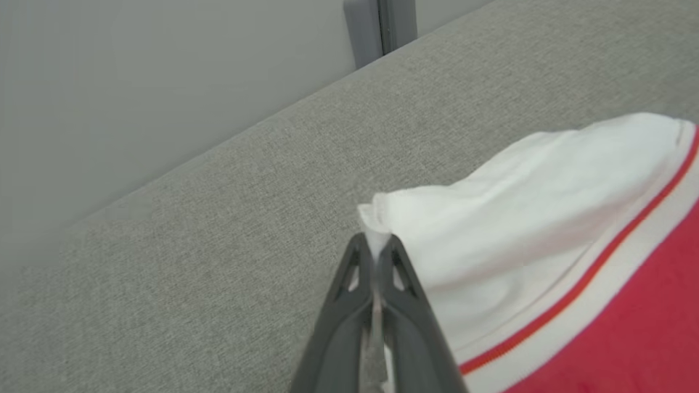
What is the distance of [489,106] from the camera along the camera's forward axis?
0.192 meters

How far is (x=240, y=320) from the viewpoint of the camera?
152 mm

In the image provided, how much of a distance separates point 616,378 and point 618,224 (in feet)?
0.204

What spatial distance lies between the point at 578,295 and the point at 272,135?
0.177m

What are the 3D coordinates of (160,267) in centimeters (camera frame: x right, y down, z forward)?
(-9.1, 3.5, 17.6)

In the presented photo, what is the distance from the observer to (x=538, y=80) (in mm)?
198

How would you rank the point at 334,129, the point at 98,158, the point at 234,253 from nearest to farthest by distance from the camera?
the point at 234,253 < the point at 334,129 < the point at 98,158

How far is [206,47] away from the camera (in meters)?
0.454

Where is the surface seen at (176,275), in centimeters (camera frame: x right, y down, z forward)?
(-8.1, 3.8, 17.2)

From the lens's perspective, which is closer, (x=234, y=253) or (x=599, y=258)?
(x=599, y=258)

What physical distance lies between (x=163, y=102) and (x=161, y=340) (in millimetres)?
400

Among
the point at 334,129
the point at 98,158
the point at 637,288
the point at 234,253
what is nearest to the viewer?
the point at 637,288

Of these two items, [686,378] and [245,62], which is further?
[245,62]

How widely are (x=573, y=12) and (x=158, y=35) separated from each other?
16.33 inches

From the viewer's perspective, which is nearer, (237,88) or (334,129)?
(334,129)

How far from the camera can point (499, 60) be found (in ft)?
0.703

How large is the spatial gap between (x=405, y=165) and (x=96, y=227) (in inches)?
6.75

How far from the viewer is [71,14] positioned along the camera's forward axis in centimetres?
36.8

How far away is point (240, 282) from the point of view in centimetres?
16.2

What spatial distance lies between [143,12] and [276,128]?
0.292m

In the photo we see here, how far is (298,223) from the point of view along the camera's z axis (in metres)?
0.173

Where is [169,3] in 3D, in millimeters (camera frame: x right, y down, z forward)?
(-192, -207, 403)

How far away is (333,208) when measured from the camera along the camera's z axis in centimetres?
17.4
